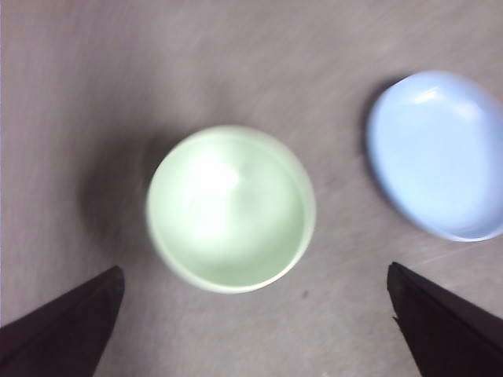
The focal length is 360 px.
Does the green bowl at (231, 207) lie closer than 50 cm to the tips of the claw? (yes/no)
yes
Along the tool's pointing axis, how far past the tip is the blue plate at (435, 133)? Roughly is fine. Answer in a sentence.
Along the gripper's pointing direction, the blue plate at (435, 133) lies ahead of the fingertips by 32 cm.
So is the blue plate at (435, 133) left of the fingers, or right of them? Answer in a sentence.
Compared with the jaws, the blue plate at (435, 133) is off to the right.
